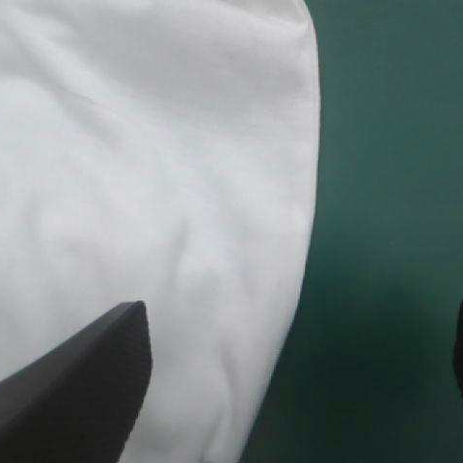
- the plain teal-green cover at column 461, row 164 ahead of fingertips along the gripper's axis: 3 inches
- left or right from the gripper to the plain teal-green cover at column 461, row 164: right
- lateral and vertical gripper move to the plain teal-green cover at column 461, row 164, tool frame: right 2 inches and up 1 inch
